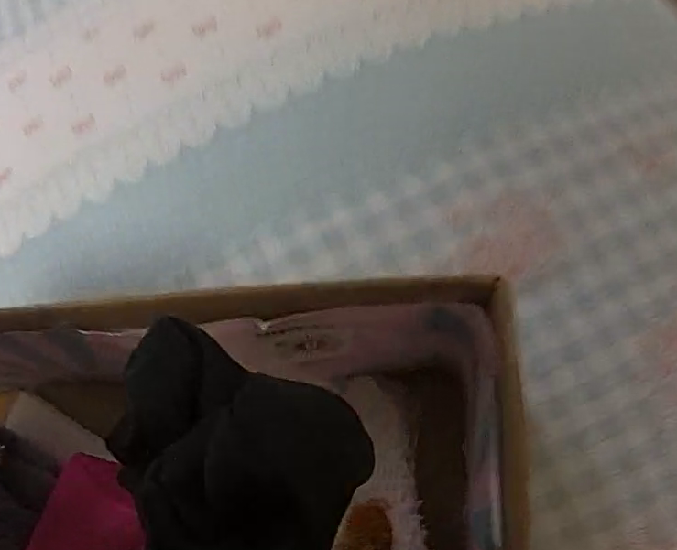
Looking at this photo, what's the depth of the spot at pixel 446,97? Answer: around 263 mm
Estimate depth: the bunched black cloth at 237,473. Answer: around 80 mm
Please compare the spot at pixel 194,470 and the spot at pixel 257,146 and say which is nearer to the camera. Answer: the spot at pixel 194,470
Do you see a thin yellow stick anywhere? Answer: no
